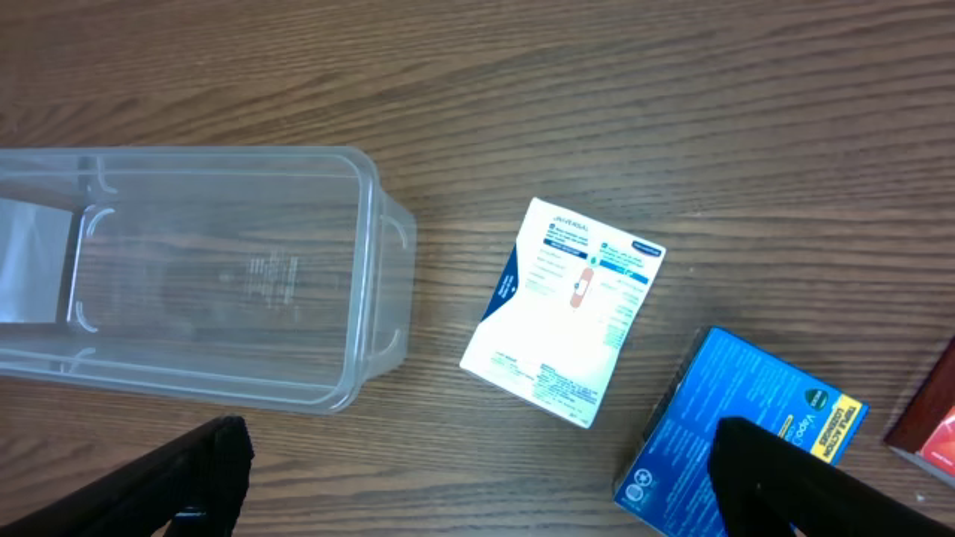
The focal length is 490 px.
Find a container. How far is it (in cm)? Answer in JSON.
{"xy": [240, 263], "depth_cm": 36.3}
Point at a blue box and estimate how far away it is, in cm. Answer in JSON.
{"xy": [740, 382], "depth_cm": 25.3}
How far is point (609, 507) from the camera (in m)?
0.287
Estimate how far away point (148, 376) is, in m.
0.253
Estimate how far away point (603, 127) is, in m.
0.314
